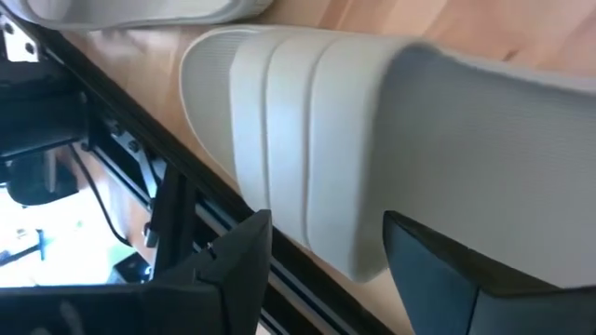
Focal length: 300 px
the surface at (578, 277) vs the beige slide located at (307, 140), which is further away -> The surface at (578, 277).
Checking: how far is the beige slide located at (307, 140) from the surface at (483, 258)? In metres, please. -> 0.066 m.
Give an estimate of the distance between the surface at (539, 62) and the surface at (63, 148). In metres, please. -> 0.436 m.
